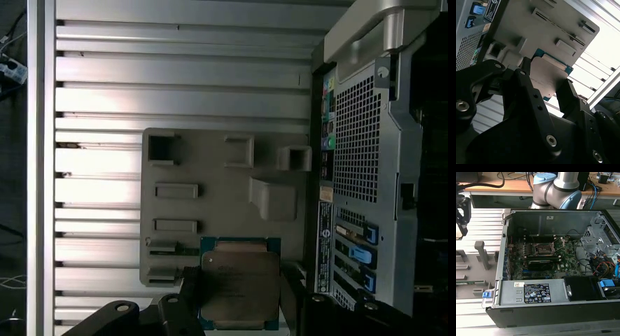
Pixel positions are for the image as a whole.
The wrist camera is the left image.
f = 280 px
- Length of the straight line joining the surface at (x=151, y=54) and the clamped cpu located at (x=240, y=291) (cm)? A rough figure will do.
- about 32 cm
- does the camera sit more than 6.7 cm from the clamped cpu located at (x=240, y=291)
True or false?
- true
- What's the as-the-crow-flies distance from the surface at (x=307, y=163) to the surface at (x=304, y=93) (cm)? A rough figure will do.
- about 10 cm
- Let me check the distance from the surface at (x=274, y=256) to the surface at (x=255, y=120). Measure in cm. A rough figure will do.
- about 25 cm
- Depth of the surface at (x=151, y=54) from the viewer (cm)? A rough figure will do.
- about 36 cm
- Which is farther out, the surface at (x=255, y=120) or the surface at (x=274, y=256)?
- the surface at (x=255, y=120)
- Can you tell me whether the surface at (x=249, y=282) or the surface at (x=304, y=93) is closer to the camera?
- the surface at (x=249, y=282)
